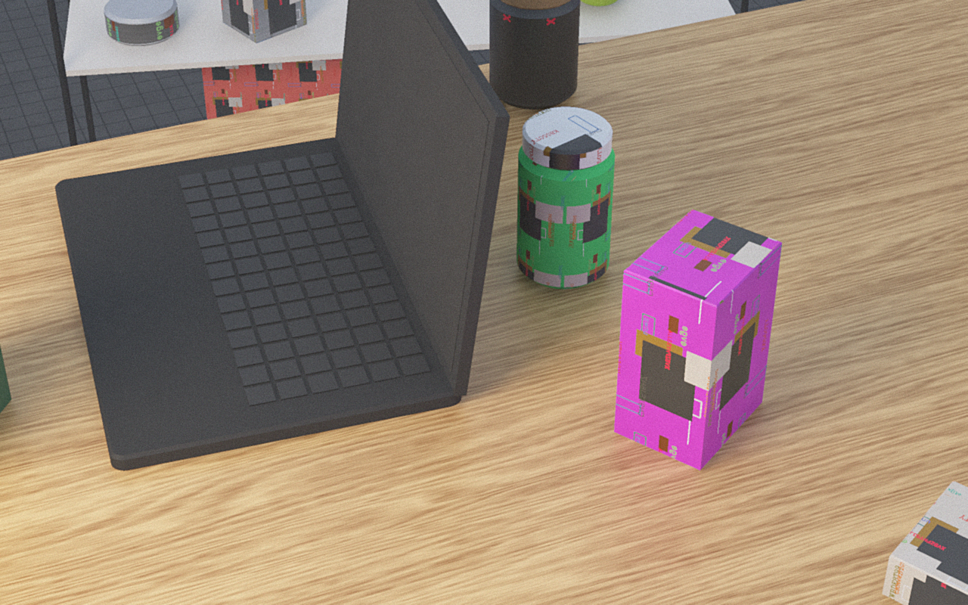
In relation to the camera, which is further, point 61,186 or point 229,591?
point 61,186

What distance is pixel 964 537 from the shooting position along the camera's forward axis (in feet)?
3.002

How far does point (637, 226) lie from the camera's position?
120.1cm

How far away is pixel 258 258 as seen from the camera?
1148 mm

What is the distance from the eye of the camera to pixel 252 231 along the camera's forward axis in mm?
1174

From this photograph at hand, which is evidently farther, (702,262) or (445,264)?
(445,264)

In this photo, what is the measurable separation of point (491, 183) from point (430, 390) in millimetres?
149

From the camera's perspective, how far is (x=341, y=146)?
1.259 m

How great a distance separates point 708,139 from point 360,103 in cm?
27.1

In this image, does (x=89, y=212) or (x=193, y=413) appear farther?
(x=89, y=212)

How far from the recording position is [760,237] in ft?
3.222

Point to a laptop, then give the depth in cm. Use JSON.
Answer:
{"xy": [298, 259], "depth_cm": 114.6}

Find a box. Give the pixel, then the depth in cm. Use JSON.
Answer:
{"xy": [695, 336], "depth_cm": 94.9}

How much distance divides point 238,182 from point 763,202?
370 mm

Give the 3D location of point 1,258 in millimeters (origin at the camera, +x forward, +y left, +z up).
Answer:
(1170, 325, 30)

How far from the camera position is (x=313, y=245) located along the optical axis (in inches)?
45.69

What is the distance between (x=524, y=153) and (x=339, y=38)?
978mm

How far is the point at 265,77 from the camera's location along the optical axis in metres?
2.095

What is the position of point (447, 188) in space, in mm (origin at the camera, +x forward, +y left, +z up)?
(1022, 22, 67)
